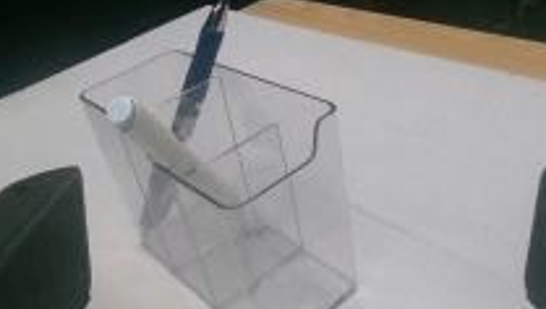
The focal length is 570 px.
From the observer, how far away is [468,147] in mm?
365

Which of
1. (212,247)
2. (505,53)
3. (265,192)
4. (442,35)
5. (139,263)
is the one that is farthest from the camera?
(442,35)

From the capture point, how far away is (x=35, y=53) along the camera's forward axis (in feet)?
3.53

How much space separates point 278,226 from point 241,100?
0.08 meters

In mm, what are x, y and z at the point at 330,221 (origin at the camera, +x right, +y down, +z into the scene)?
(25, 29, 247)

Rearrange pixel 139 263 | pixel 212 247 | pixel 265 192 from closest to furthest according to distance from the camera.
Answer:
pixel 265 192 → pixel 212 247 → pixel 139 263

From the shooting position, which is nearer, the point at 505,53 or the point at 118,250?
the point at 118,250

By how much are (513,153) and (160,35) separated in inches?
16.49

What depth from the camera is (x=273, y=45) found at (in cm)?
56.2

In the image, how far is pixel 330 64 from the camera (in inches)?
19.86

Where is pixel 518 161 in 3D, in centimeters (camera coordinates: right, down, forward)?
(14.6, 0.4, 34.5)

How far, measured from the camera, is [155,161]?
0.777 ft

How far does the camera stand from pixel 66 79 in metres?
0.58

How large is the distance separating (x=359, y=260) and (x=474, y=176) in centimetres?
9.4

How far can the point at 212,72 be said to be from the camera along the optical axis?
0.29 metres

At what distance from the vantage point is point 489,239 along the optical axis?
0.30 meters

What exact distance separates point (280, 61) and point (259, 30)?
9.1cm

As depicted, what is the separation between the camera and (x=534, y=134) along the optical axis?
0.36 meters

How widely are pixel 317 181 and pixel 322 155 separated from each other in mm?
11

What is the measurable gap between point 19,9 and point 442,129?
912 millimetres

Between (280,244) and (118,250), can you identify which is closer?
(280,244)

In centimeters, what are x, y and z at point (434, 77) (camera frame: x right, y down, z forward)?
(12.5, -6.0, 44.9)
